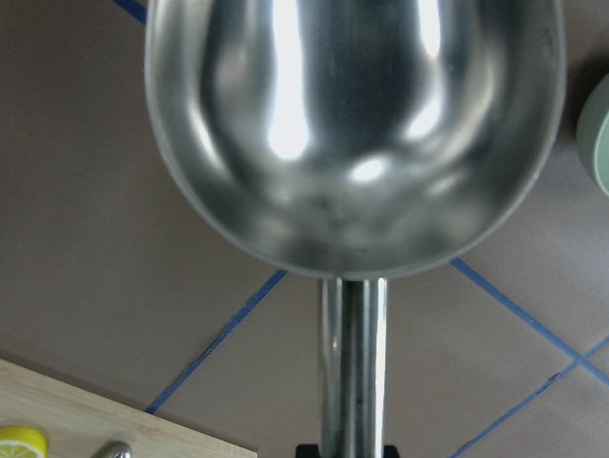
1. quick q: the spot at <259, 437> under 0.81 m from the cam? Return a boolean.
true
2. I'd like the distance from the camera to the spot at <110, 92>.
0.323 m
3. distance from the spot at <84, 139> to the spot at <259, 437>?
0.395 m
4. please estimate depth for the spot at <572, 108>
0.389 m
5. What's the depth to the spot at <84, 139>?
0.337 m
